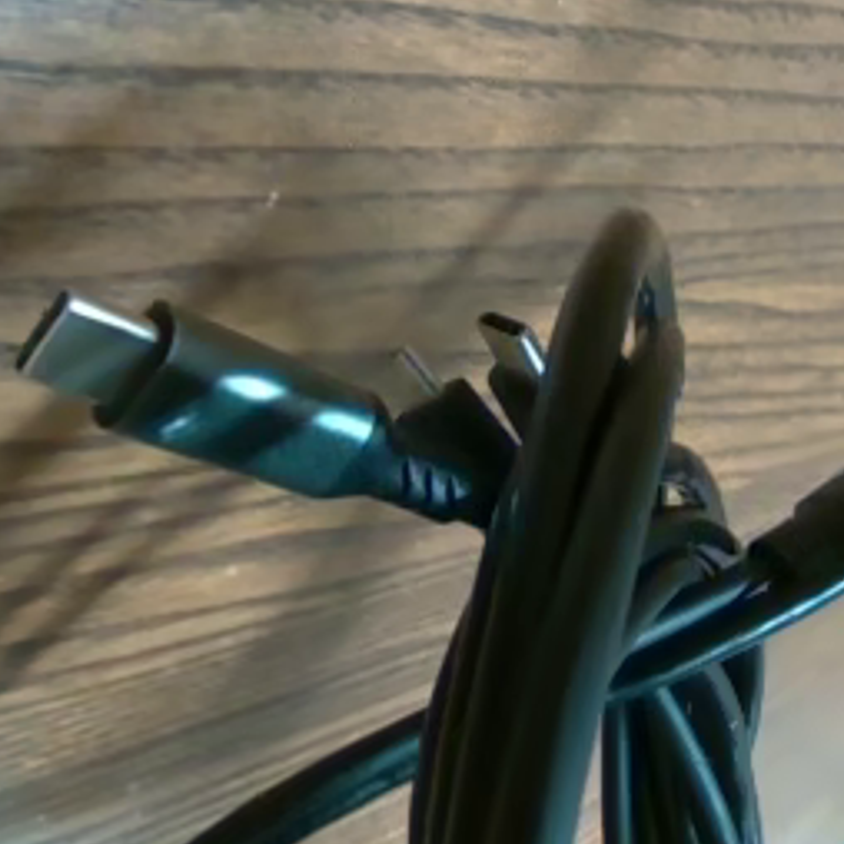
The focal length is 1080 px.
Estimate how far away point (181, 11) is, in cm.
10.9
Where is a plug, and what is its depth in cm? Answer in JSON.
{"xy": [217, 397], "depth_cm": 10.0}
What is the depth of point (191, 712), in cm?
17.2
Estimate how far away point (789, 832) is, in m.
0.588
